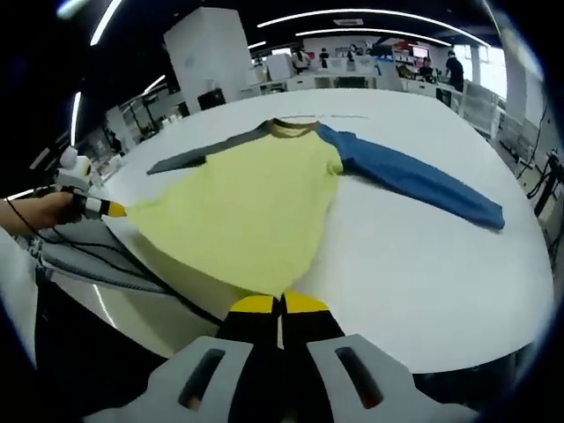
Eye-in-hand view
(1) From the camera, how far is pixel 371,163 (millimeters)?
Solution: 265
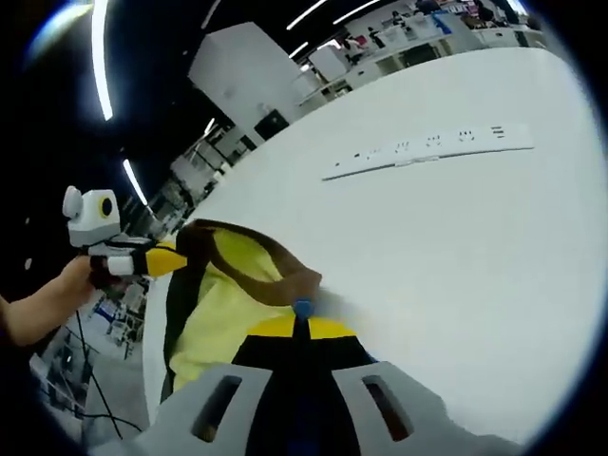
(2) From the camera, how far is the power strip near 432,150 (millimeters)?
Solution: 172
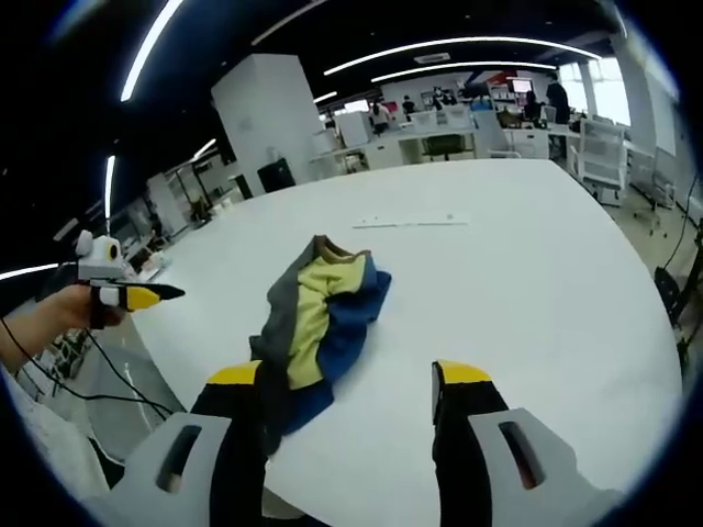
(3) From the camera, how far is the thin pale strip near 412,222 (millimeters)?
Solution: 541
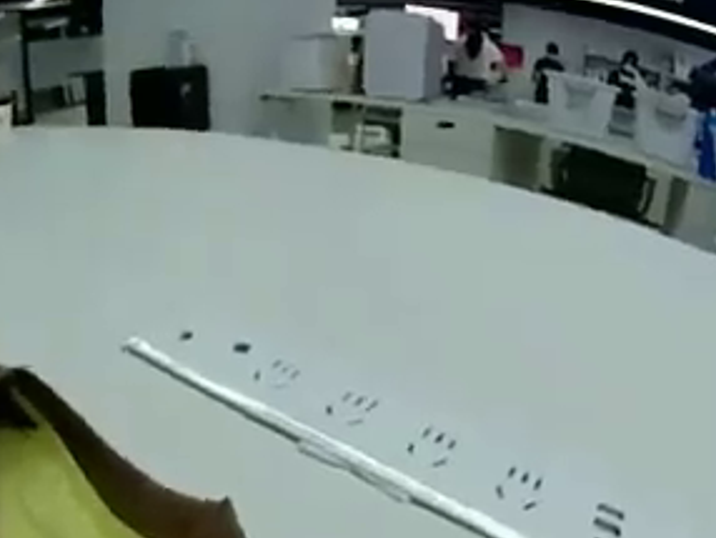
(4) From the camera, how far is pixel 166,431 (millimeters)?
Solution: 209
